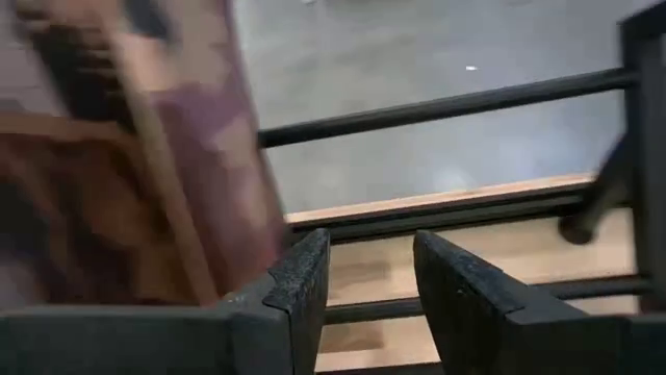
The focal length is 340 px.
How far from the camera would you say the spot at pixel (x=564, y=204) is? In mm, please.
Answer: The spot at pixel (x=564, y=204) sits about 287 mm away.
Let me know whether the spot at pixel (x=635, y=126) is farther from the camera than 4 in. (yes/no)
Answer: Yes.
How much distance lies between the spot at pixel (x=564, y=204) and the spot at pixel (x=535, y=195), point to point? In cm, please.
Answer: I'd say 2.3 cm.
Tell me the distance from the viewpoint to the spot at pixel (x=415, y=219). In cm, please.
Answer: I'd estimate 31.7 cm.
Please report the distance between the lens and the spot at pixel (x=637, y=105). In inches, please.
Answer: It's roughly 7.7 in from the lens.
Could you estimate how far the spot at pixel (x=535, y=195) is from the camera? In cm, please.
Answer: 29.5 cm or so.
